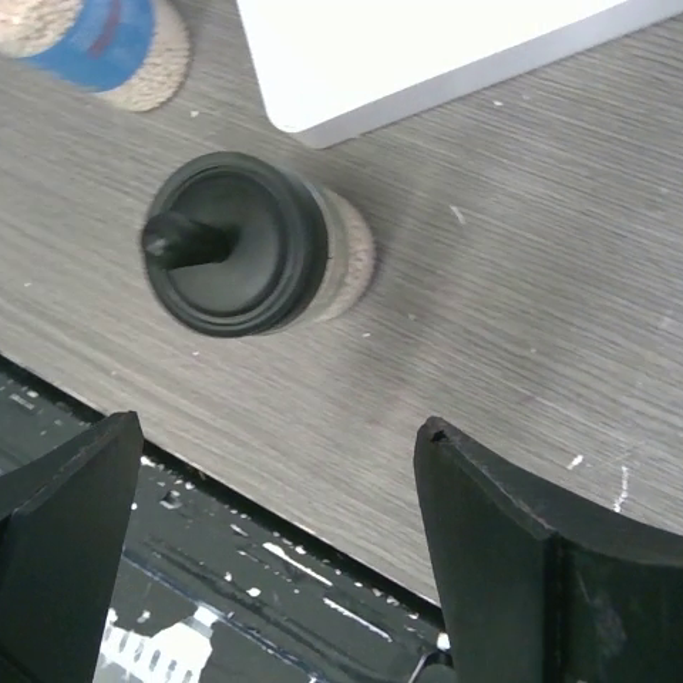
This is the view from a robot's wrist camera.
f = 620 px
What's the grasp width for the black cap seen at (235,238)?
Around 6.3 cm.
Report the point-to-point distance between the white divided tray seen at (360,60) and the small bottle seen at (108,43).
Around 10.5 cm.
